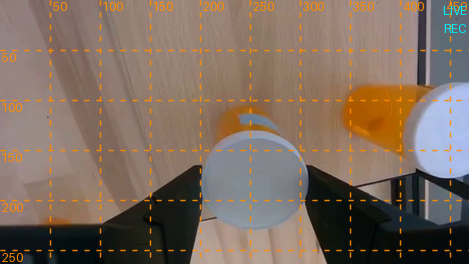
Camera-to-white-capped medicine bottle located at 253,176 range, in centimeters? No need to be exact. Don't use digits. Nine centimetres.
